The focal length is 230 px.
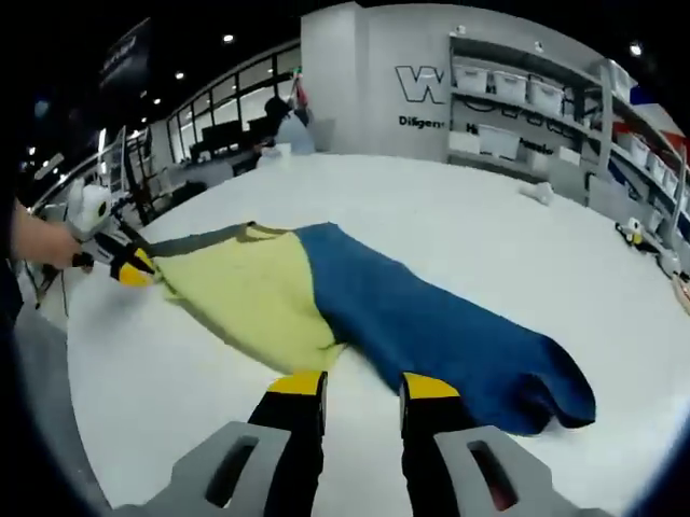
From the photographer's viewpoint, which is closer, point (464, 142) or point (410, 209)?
point (410, 209)

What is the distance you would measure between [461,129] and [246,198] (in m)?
2.320

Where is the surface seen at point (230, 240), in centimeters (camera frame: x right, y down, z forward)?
(-19.2, -4.4, 30.6)

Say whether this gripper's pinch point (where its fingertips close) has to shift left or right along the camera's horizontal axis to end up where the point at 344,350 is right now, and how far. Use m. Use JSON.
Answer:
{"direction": "left", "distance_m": 0.022}

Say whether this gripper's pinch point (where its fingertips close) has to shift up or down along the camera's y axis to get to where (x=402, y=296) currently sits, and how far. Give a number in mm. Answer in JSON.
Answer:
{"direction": "up", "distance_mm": 30}

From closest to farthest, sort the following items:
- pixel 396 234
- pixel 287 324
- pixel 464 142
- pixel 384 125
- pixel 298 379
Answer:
pixel 298 379 < pixel 287 324 < pixel 396 234 < pixel 464 142 < pixel 384 125

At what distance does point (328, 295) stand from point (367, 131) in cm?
262.9

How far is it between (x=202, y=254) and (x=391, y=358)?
0.292 m

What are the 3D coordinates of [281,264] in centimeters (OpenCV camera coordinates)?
(-7.9, -0.6, 23.2)

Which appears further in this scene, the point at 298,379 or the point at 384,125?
the point at 384,125

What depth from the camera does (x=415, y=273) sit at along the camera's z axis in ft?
0.837

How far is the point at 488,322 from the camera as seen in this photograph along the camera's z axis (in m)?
0.191

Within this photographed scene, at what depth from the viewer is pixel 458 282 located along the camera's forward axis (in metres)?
0.240

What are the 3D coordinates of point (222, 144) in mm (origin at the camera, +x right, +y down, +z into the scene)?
(-1650, -1535, 2132)

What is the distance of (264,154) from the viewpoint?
179.0 centimetres

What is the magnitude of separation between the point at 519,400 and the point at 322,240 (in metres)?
0.259

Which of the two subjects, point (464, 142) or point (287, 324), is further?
point (464, 142)

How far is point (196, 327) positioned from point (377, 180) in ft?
1.728

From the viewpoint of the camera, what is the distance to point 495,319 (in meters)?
0.193

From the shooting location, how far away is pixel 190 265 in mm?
255

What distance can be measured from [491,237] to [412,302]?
217mm

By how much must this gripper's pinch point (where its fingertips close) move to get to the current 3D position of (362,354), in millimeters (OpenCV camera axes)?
(-7, 14, 48)

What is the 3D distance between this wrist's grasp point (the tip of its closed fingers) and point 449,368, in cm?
7.2

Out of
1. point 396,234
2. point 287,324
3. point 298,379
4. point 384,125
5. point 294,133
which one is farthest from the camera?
point 384,125

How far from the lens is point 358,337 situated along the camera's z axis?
0.592 ft

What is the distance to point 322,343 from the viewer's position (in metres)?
0.176

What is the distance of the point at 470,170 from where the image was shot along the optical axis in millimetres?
728
